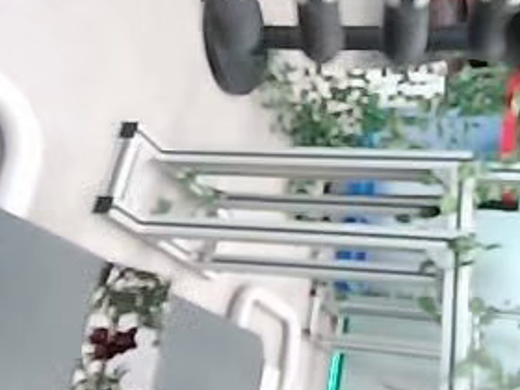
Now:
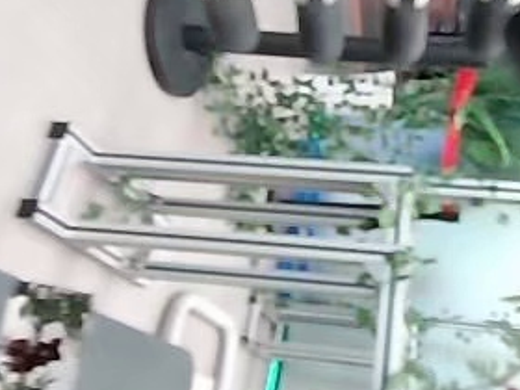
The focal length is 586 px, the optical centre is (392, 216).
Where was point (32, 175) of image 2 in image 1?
[106, 173]
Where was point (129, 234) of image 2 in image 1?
[196, 227]
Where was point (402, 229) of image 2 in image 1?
[463, 215]
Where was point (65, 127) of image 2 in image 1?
[135, 126]
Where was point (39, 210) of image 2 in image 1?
[114, 206]
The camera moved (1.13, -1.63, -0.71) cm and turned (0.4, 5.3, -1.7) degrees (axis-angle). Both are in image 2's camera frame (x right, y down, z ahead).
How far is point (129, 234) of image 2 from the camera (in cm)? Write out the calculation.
Match in image 1: (196, 227)
Lens distortion: small
With the camera's turn undone = (196, 227) rotated by (-0.4, -5.3, 1.7) degrees = (133, 225)
Shift in y = 225 - 234 = -9 px, too small to triangulate
Depth ≈ 114.8 cm
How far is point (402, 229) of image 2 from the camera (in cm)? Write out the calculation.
Match in image 1: (463, 215)
Lens distortion: small
With the camera's turn undone = (463, 215) rotated by (-0.4, -5.3, 1.7) degrees = (408, 220)
Shift in y = 220 - 229 = -9 px, too small to triangulate
Depth ≈ 104.9 cm
